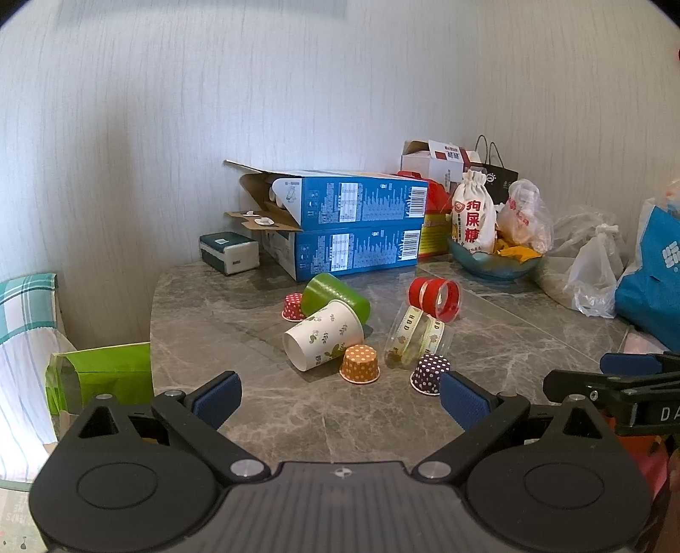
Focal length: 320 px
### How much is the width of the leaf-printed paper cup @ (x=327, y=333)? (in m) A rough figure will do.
0.06 m

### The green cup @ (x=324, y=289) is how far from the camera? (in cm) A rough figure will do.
45 cm

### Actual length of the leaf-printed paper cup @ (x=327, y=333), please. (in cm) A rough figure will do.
10 cm

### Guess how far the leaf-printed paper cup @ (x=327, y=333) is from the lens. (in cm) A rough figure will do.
37 cm

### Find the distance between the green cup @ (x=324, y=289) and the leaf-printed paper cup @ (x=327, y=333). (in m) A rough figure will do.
0.10 m

